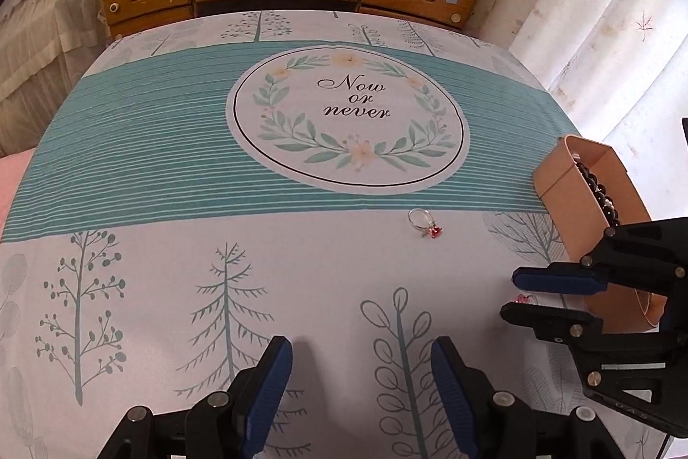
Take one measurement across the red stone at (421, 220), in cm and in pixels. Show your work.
Physical size ≈ 2.3 cm
Endpoints: (413, 209), (435, 238)
Size in the image = √((435 − 413)² + (238 − 209)²) = 36 px
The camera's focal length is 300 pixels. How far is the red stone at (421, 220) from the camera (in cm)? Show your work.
Depth = focal length × physical size / size in the image = 300 × 2.3 / 36 = 19.2 cm
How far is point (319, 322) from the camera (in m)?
0.14
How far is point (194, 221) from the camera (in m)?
0.15
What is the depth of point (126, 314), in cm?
11.9
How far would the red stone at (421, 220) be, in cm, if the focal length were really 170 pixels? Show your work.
Depth = focal length × physical size / size in the image = 170 × 2.3 / 36 = 10.9 cm
